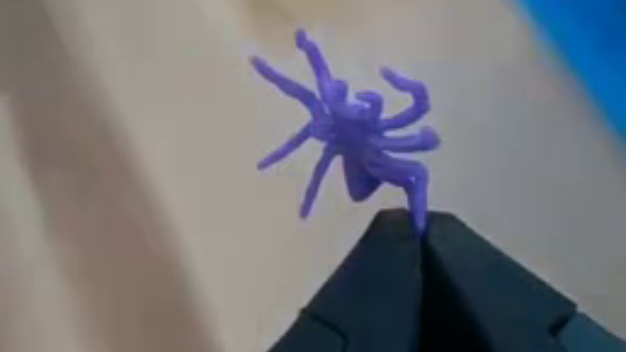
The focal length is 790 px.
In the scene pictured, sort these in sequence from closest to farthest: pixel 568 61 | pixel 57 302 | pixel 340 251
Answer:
pixel 568 61, pixel 340 251, pixel 57 302

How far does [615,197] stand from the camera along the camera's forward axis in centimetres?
19.9

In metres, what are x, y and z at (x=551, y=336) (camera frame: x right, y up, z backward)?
(0.021, -0.014, -0.070)

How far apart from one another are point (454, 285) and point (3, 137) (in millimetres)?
252

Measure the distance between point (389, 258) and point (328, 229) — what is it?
14.2 centimetres

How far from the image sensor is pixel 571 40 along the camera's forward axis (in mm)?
155

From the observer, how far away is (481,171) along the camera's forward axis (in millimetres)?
216

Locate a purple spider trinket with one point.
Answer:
(348,129)

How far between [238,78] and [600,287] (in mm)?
130

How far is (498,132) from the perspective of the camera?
21.7 centimetres

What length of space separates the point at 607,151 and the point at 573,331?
14.4cm

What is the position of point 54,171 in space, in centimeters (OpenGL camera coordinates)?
(-9.0, 0.2, -28.2)

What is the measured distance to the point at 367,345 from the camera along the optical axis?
69 millimetres

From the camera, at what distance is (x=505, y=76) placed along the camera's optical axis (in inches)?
8.68

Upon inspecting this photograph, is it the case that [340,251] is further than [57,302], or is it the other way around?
[57,302]

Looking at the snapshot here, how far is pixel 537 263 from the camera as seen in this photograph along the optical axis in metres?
0.20

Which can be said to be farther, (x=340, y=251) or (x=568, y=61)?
(x=340, y=251)

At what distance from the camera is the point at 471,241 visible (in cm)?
9.4
